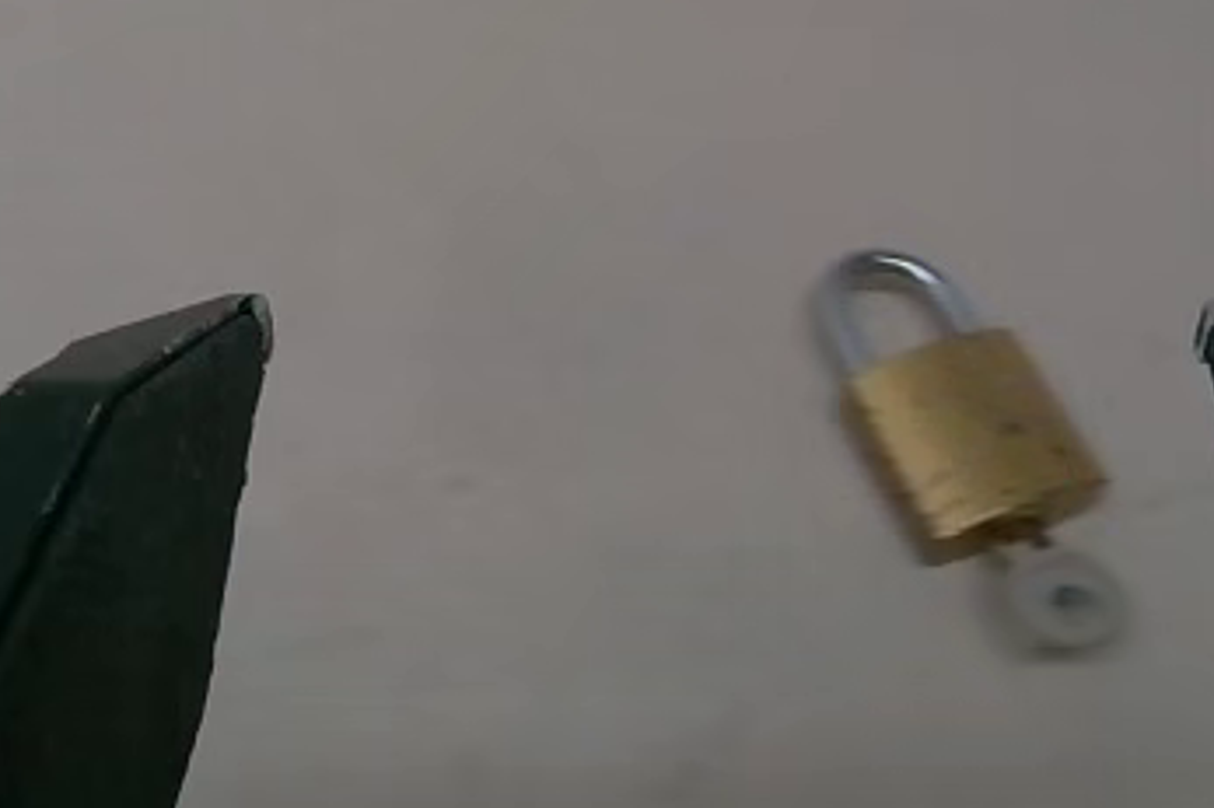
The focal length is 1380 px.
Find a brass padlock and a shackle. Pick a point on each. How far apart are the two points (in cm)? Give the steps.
Brass padlock: pixel (960, 428), depth: about 15.6 cm
Shackle: pixel (869, 271), depth: about 17.7 cm
Offset across the image: about 1.9 cm
Depth offset = 17.7 - 15.6 = 2.1 cm
Distance = sqrt(offset across the image^2 + depth offset^2) = sqrt(1.9^2 + 2.1^2) = 2.8 cm
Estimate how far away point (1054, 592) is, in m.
0.149
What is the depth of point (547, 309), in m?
0.166
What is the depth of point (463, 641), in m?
0.134
